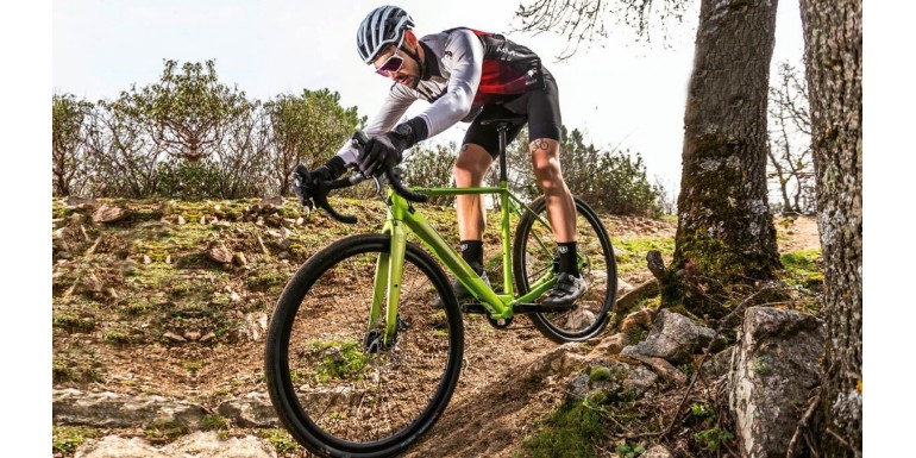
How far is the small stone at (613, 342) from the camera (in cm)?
386.6
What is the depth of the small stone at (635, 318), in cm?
400.0
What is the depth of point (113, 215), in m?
7.137
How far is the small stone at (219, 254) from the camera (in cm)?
657.4
